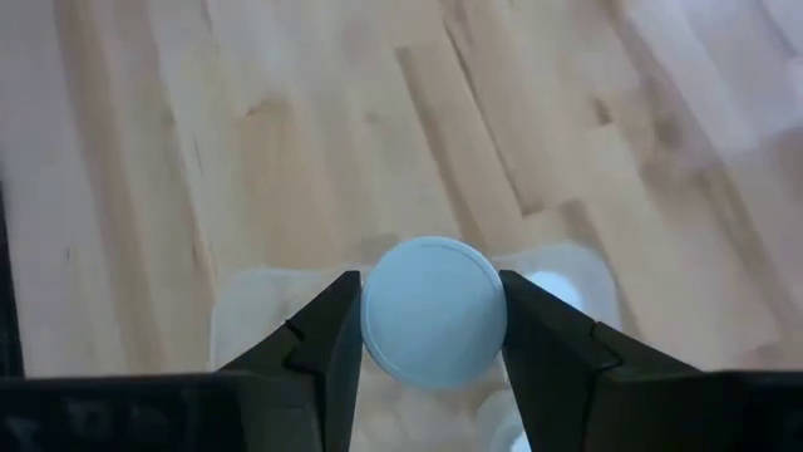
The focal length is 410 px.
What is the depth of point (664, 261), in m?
0.275
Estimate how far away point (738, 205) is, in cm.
27.8
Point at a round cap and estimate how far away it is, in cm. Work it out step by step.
Position in the image: (434, 312)
Opposite edges: (434, 236), (434, 388)
Span in pixels = 388 - 236 = 152 px
Real span: about 3.5 cm
Depth = focal length * real span / span in pixels = 410 * 3.5 / 152 = 9.4 cm
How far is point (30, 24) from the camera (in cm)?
33.8
